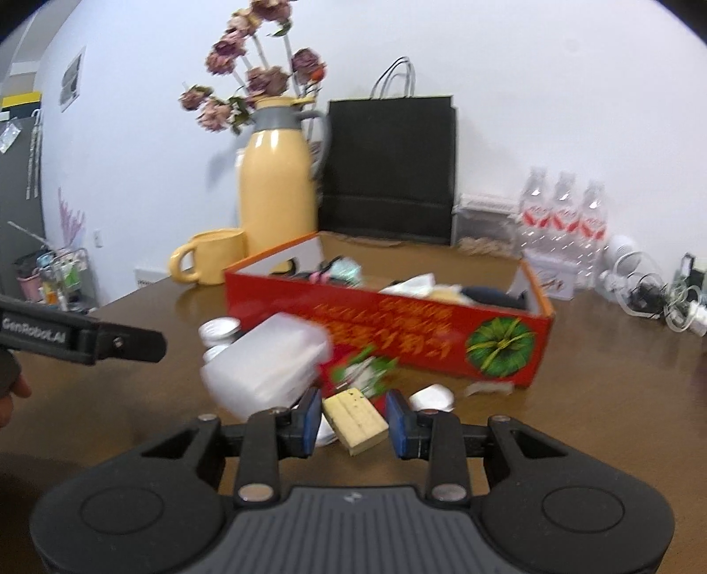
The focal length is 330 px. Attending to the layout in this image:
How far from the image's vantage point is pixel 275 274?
1.365ft

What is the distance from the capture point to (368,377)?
23.0 cm

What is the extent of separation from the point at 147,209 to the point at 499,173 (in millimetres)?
1153

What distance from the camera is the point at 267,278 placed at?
0.310 meters

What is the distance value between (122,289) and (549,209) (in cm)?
163.6

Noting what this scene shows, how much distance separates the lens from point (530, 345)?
0.245m

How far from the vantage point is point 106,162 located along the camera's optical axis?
101.9cm

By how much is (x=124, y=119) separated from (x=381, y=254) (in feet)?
4.142

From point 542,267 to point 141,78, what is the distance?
1.437m

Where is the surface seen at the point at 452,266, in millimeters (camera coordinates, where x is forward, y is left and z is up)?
(463, -144, 76)

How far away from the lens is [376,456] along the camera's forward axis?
202 millimetres

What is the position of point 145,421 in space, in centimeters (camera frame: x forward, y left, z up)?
(21.3, 16.6, -8.2)

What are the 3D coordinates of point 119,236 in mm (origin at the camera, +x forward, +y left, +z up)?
(1135, 1026, 359)

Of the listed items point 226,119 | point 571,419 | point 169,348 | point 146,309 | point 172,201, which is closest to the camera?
point 571,419

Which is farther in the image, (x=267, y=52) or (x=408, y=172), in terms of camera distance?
(x=267, y=52)

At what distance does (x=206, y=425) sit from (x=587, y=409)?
297 mm

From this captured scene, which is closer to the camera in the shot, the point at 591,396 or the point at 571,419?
the point at 571,419

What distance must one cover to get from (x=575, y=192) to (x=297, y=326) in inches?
23.61

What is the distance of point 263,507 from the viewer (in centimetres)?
5.3

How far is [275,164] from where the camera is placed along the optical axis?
1.578 ft

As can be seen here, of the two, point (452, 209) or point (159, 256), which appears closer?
point (452, 209)

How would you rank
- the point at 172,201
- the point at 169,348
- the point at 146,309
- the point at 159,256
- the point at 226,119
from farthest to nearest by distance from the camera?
1. the point at 159,256
2. the point at 172,201
3. the point at 226,119
4. the point at 146,309
5. the point at 169,348

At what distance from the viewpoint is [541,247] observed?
1.784ft
